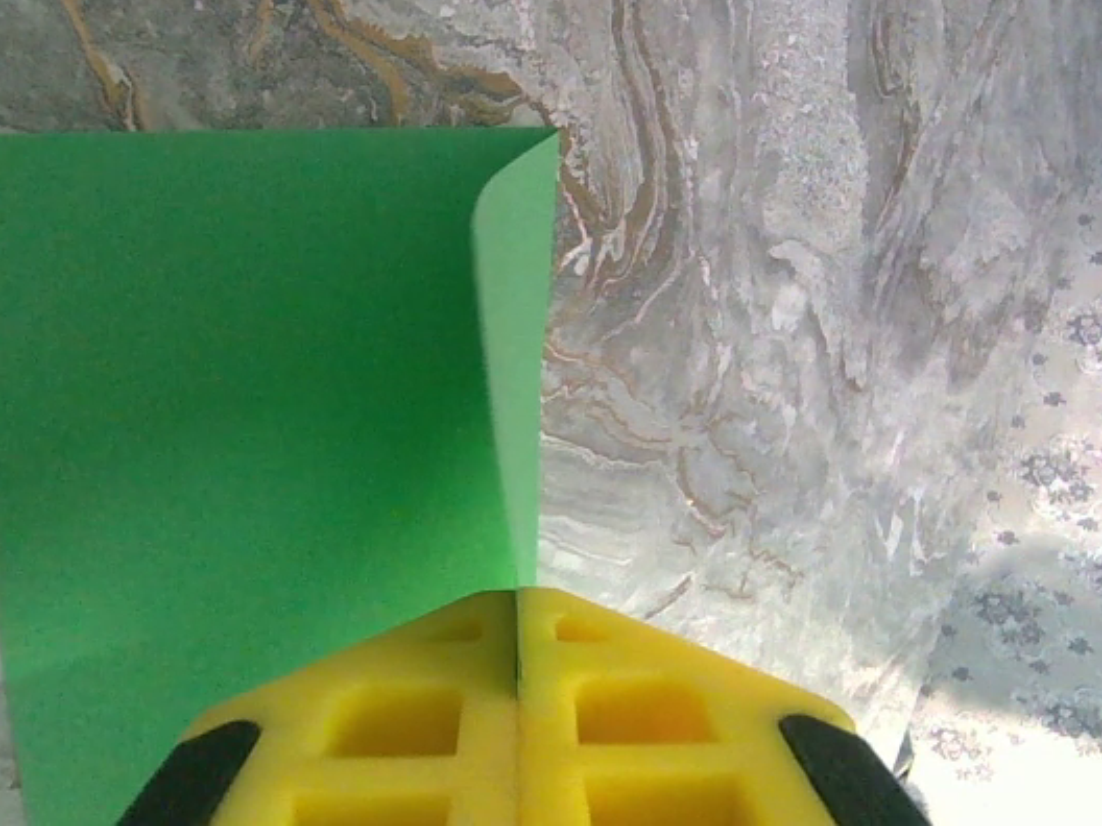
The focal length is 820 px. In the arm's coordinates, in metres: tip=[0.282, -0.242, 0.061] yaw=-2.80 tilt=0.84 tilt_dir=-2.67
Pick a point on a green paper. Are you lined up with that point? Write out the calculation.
Green paper: pixel (243, 347)
Where the gripper would land if lowered vertically: (302, 503)
Gap right in the image ≈ -0.006 m
Gap up in the image ≈ 0.025 m
Image right, in the arm's axes = (cos(yaw), sin(yaw)) = (cos(-2.80), sin(-2.80)) = (-0.942, -0.335)
Image up, in the arm's axes = (-sin(yaw), cos(yaw)) = (0.335, -0.942)
Move = gap right × image right + gap up × image up = -0.006 × (-0.942, -0.335) + 0.025 × (0.335, -0.942) = (0.014, -0.022) m
Goal = tip + move = (0.282, -0.242) + (0.014, -0.022) = (0.296, -0.264) m
Distance to move = √(0.014² + (-0.022)²) = 0.026 m
Lined up (within 0.02 m)? 0.026 ≥ 0.02, so no
